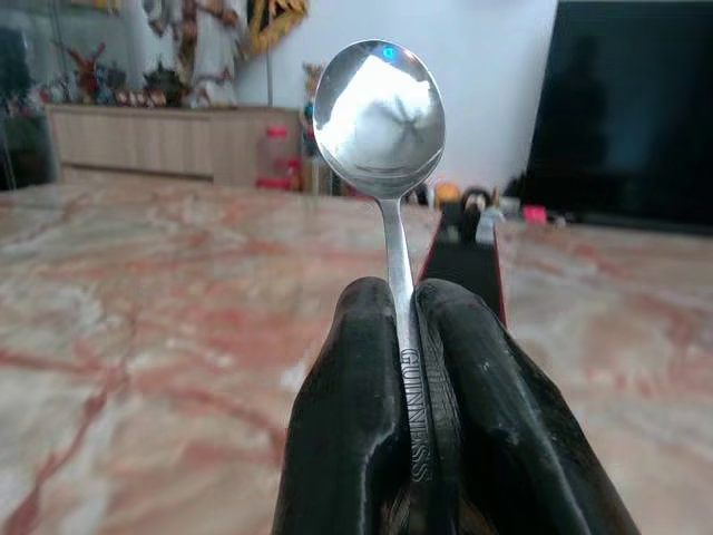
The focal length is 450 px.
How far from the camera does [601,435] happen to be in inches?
12.24

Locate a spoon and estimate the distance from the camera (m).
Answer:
(381, 105), 0.129 m

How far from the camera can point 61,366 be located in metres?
0.358

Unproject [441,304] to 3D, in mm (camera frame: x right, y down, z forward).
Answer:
(16, 8, 81)

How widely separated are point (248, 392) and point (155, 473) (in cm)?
8.7

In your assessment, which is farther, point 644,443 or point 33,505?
point 644,443

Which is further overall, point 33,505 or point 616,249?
point 616,249

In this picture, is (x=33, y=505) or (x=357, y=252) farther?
(x=357, y=252)

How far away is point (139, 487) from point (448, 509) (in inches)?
9.83

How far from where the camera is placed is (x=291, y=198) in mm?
984

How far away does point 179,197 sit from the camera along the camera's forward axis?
0.948 metres

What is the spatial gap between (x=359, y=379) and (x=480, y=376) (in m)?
0.017

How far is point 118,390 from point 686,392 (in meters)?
0.448

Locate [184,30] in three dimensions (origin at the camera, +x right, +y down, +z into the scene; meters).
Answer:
(-0.545, -0.748, 1.444)

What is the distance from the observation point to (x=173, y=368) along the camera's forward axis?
364 mm

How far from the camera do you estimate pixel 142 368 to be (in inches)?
14.18

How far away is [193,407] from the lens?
1.048ft

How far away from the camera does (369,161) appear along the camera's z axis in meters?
0.129
